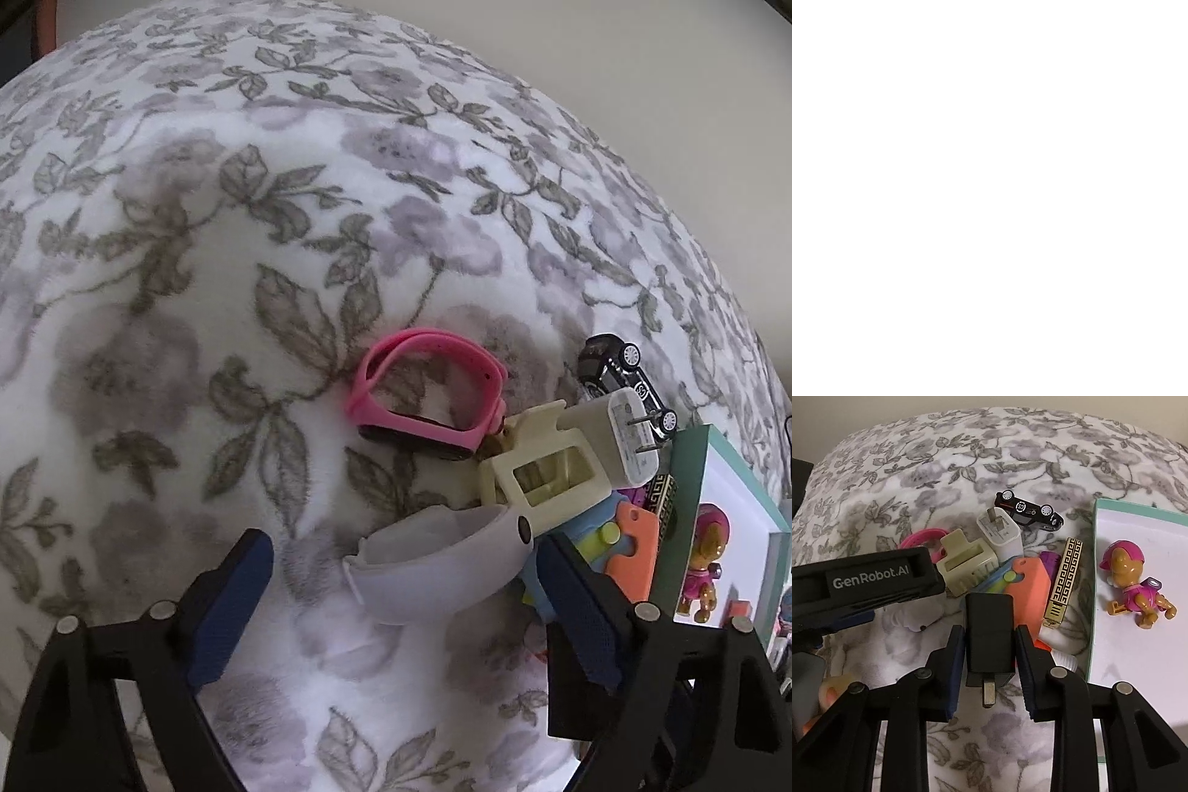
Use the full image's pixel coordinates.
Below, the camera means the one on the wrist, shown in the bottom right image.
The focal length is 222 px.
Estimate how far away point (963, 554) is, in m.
0.203
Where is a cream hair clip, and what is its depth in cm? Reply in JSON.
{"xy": [968, 567], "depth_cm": 18.6}
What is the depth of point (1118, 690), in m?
0.062
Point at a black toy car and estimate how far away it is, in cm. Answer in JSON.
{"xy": [1028, 511], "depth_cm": 20.5}
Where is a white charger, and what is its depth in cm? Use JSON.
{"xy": [1001, 536], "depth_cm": 18.1}
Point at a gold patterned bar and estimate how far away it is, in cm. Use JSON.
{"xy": [1066, 579], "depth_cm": 17.6}
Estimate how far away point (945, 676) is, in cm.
7.8
